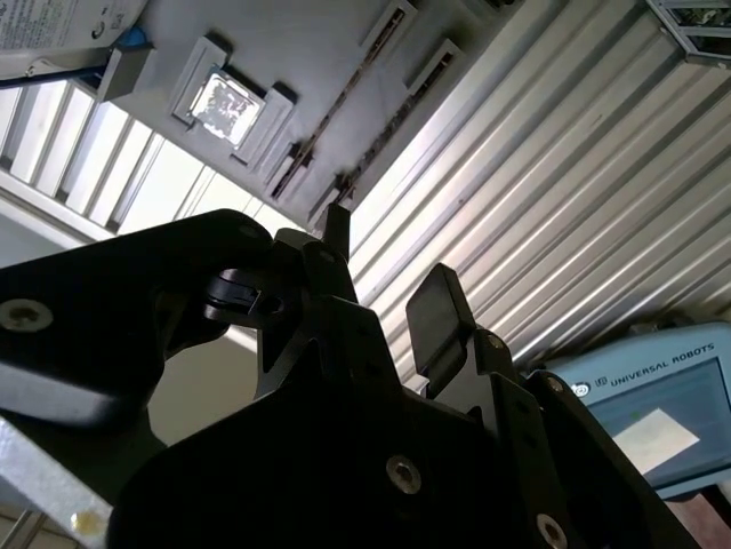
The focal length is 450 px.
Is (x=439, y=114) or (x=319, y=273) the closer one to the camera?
(x=319, y=273)

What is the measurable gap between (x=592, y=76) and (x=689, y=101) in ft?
0.222

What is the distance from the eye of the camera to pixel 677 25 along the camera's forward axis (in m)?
0.255

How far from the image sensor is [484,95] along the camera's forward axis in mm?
290

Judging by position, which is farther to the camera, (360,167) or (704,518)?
(704,518)

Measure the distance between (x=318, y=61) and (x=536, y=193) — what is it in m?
0.175

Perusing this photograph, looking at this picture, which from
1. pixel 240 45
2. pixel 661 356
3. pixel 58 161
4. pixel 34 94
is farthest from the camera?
pixel 661 356

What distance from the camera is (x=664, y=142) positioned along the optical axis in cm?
30.3

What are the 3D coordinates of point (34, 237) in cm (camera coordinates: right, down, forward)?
(-26.0, -2.9, 35.2)

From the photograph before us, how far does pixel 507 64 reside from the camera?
28.1cm

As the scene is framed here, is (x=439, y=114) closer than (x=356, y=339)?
No

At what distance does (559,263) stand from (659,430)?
0.630ft

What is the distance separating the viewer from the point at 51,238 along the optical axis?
35.1 cm

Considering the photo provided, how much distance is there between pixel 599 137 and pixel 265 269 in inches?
11.13

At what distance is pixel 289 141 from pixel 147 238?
224 millimetres

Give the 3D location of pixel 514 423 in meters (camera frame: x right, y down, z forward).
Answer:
(0.029, 0.029, 0.086)

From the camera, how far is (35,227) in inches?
13.60

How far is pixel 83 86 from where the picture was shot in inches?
9.87

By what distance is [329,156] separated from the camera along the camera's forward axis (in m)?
0.307

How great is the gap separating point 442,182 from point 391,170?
0.123ft

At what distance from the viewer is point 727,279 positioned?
1.171ft

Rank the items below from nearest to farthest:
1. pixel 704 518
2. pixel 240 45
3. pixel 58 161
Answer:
pixel 240 45
pixel 58 161
pixel 704 518

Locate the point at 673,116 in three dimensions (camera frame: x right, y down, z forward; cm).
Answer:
(20.3, -10.3, 29.4)
